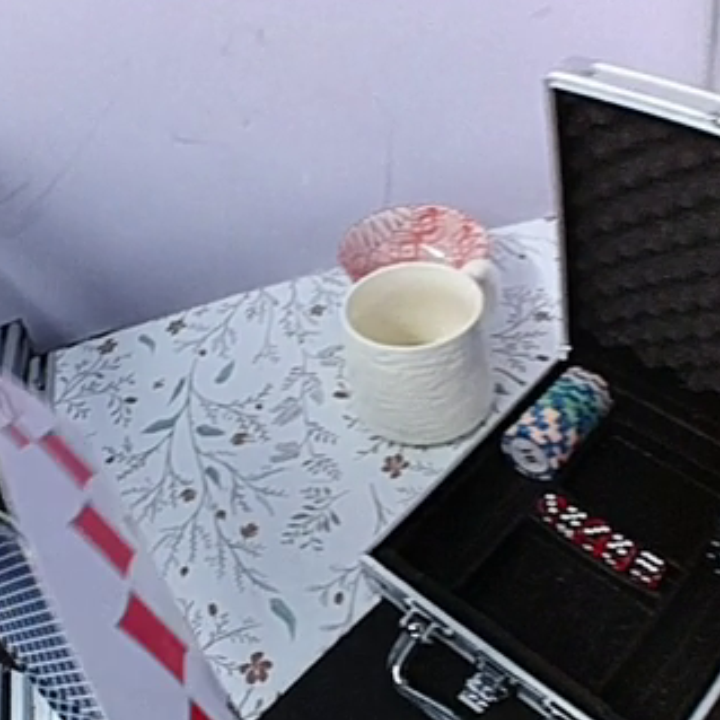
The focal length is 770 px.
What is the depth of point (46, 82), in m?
0.549
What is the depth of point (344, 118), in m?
0.623
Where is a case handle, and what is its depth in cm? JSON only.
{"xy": [414, 630], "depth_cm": 40.0}
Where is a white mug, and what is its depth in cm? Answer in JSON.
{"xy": [418, 369], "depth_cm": 45.9}
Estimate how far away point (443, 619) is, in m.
0.391
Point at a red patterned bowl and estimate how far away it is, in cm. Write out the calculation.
Location: (407, 233)
Edge pixels: (340, 247), (483, 229)
Size in pixels = sqrt((483 - 340)^2 + (247 - 229)^2) = 144 px
Real size ≈ 11.4 cm
Depth = focal length * real size / size in pixels = 770 * 11.4 / 144 = 61.0 cm
